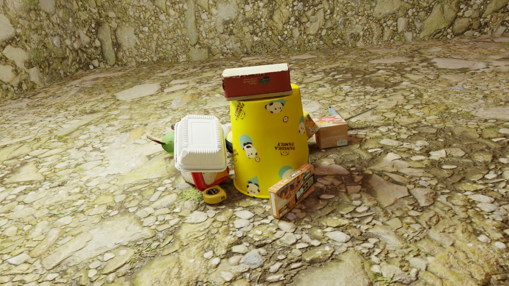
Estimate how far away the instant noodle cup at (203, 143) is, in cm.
96.6
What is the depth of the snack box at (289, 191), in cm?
88.9
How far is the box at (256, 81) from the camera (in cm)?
89.9
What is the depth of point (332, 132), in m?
1.17
